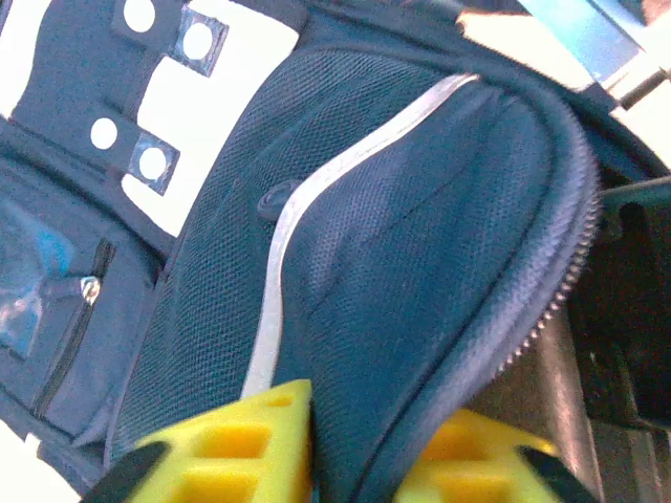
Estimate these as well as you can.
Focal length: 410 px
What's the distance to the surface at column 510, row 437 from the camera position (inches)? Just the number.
2.5
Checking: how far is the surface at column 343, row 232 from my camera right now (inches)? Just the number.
3.2
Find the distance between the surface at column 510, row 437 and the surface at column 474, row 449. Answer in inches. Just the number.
0.2
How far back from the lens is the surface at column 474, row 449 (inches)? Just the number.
2.5
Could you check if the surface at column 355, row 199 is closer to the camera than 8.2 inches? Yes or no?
yes
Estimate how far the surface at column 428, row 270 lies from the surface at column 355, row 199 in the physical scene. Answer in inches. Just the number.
0.9
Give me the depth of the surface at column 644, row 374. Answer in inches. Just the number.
2.8
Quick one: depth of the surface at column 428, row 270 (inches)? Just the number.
2.7
